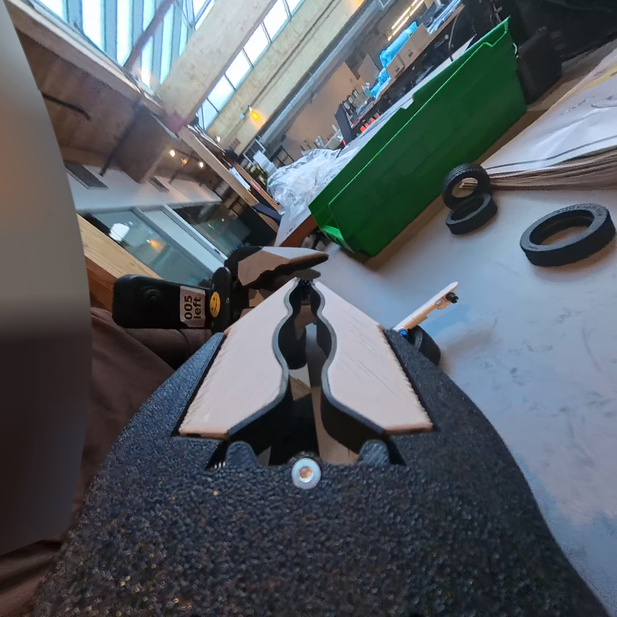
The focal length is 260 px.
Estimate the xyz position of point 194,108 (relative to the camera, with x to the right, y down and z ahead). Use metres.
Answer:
(-1.937, -3.411, 4.414)

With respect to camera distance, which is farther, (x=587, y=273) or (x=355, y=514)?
(x=587, y=273)

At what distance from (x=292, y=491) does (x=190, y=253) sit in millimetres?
4833

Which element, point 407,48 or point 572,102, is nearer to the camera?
point 572,102

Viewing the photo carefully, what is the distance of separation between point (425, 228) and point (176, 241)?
4.69 m

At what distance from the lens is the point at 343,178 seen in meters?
0.51

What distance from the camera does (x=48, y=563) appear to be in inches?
7.62

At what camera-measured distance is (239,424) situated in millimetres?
65

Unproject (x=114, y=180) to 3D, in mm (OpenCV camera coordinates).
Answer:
(-3124, -2054, 4163)

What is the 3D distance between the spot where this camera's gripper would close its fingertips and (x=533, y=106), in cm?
41.8

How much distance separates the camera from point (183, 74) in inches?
165.55

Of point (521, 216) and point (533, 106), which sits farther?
point (533, 106)

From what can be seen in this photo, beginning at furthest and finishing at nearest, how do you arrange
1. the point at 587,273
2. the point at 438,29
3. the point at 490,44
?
the point at 438,29, the point at 490,44, the point at 587,273

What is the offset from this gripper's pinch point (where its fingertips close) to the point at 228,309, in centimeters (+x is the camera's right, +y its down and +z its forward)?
(-7.3, 1.5, 8.6)

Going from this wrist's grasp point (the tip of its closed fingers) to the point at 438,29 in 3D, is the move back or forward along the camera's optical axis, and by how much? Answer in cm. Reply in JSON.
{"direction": "forward", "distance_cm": 203.0}

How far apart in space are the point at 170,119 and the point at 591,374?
19.548ft

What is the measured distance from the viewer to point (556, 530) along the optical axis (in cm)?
9.7

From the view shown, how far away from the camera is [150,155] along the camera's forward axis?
4633 mm

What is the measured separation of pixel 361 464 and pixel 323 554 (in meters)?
0.02

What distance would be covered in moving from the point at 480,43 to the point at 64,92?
15.321 feet

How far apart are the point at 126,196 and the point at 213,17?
3.06 metres

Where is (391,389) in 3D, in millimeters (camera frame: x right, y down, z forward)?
(24, 23, 75)

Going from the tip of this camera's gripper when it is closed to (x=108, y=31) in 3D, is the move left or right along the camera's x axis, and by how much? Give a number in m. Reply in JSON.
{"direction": "left", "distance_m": 3.121}

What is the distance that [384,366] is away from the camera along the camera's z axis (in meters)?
0.08

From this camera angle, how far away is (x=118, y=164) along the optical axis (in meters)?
4.63

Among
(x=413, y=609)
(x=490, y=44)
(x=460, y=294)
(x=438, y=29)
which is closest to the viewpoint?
(x=413, y=609)

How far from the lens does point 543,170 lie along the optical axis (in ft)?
0.68
